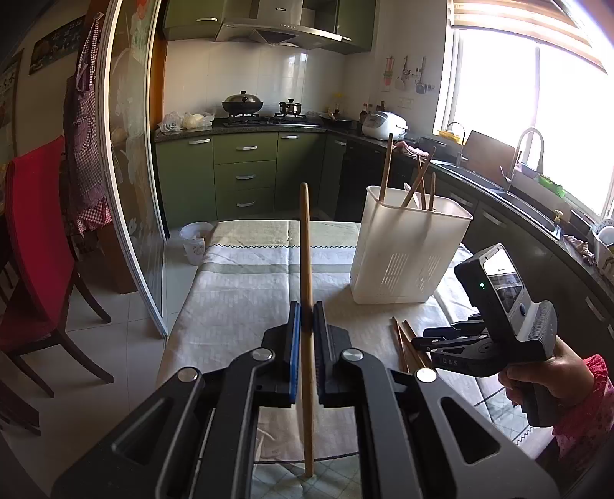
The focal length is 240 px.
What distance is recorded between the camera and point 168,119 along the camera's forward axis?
1292mm

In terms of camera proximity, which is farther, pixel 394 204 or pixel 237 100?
pixel 237 100

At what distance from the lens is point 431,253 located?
27.2 cm

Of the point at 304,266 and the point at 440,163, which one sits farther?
the point at 440,163

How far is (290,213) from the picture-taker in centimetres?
196.3

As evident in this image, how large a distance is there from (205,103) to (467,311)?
213.0cm

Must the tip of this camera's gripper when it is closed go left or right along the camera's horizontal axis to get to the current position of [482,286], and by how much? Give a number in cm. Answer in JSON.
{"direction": "right", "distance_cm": 14.9}

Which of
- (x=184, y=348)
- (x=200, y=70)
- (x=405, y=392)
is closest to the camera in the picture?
(x=405, y=392)

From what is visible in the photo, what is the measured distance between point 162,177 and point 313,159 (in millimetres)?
1129

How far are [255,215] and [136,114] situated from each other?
3.920ft

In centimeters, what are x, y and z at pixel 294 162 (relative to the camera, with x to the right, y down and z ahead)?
(-7.8, -67.8, 170.2)

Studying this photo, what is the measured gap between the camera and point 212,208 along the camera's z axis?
5.344ft

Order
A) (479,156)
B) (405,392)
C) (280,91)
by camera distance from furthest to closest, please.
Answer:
1. (280,91)
2. (479,156)
3. (405,392)

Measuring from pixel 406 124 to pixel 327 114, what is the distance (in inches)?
25.38

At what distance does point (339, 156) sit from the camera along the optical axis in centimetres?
158.4

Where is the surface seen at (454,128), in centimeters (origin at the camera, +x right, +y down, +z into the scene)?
(106.8, -88.2, 127.2)

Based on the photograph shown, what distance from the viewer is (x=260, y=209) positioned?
1820 millimetres

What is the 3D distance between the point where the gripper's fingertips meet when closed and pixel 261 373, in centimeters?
6.1

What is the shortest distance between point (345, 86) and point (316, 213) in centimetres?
134.4

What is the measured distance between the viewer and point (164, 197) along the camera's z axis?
4.600 feet

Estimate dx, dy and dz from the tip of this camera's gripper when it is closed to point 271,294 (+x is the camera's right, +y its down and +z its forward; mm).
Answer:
(-47, 26, 196)

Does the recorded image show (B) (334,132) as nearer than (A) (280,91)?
Yes

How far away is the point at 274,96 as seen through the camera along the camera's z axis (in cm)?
178.0

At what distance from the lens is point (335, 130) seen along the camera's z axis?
5.174ft

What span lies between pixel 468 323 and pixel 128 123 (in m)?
1.215

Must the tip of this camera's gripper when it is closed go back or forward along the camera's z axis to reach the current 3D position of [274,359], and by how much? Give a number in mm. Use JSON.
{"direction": "back", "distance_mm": 53}

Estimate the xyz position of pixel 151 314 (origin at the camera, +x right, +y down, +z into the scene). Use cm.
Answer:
(-65.5, 26.6, 83.1)
